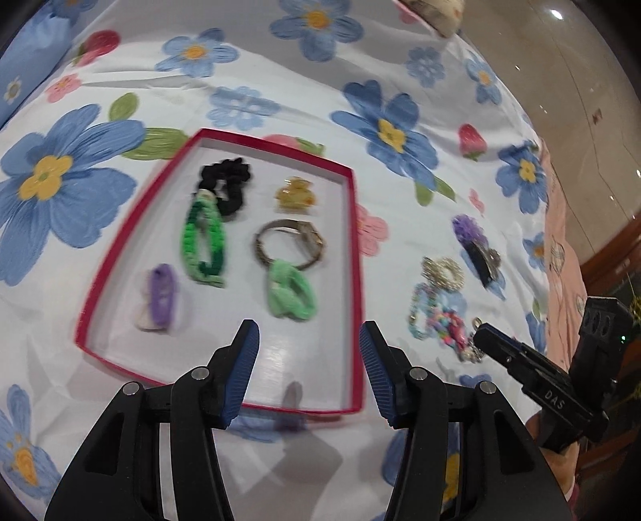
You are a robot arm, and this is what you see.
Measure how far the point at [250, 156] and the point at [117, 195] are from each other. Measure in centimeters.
17.3
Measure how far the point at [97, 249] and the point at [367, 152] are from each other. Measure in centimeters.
41.2
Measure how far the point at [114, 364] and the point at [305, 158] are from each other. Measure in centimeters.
30.8
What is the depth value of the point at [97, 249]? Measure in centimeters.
16.1
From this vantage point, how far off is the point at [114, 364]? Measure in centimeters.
11.5
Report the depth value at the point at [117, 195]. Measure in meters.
0.190
